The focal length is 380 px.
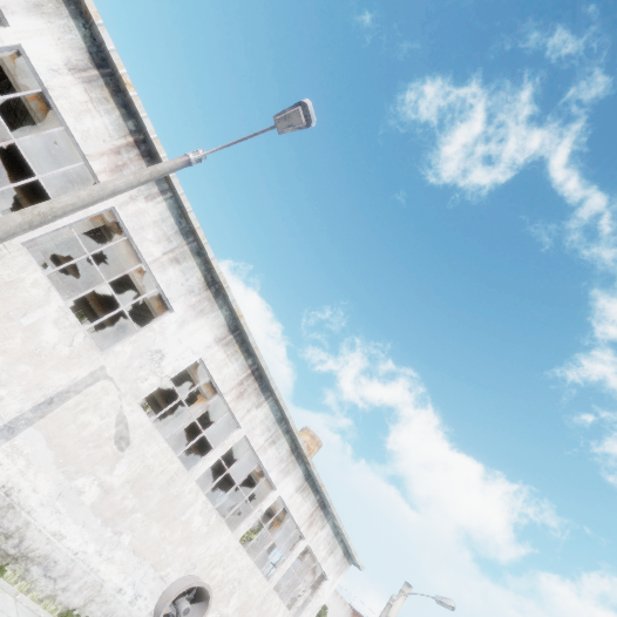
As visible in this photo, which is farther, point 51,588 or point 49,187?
point 49,187

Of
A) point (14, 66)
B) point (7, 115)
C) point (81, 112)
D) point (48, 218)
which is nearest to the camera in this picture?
point (48, 218)

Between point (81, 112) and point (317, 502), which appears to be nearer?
point (81, 112)

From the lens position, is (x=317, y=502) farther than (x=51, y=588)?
Yes

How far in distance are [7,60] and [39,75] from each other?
3165mm

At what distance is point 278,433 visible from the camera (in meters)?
16.8

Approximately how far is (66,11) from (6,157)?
1830 centimetres

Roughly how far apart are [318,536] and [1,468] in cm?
1510

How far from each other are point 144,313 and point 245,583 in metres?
16.3

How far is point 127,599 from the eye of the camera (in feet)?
41.8

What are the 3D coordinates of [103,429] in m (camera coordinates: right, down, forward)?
(-6.54, 3.91, 11.80)

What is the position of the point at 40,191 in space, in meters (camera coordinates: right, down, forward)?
(-17.19, -7.35, 24.76)

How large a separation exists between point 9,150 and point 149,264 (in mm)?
19528

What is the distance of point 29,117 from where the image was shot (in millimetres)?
18855

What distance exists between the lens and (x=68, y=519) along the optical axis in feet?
37.1

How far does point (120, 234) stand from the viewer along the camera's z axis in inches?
566

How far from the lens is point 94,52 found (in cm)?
1093

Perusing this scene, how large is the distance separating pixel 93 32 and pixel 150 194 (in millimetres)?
4247

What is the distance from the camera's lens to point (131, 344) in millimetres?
12183

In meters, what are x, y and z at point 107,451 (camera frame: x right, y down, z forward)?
(-6.52, 4.64, 11.92)

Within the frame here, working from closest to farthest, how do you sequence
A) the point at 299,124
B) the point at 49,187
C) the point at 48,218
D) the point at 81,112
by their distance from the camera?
the point at 48,218 → the point at 299,124 → the point at 81,112 → the point at 49,187

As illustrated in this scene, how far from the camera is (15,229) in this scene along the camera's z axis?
644 cm

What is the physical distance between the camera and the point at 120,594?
1255 centimetres
